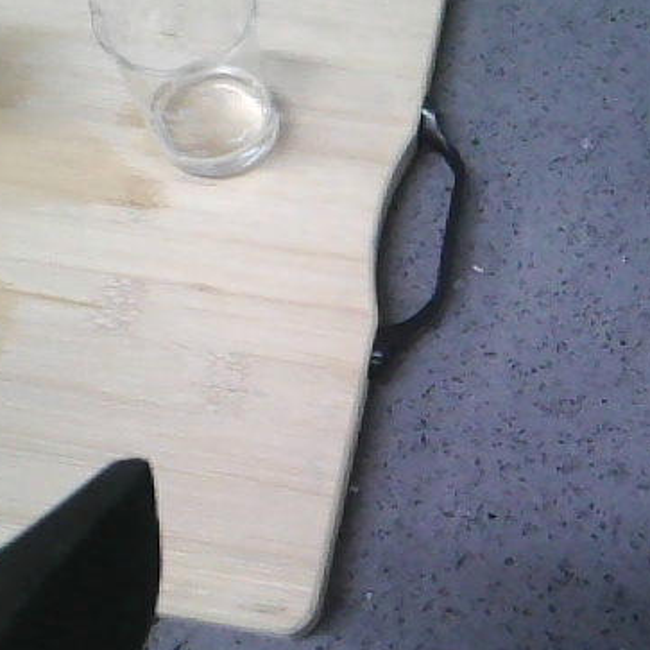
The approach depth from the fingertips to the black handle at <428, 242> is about 20.8 cm.
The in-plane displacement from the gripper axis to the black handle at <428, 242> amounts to 0.1 cm left and 3.1 cm down.
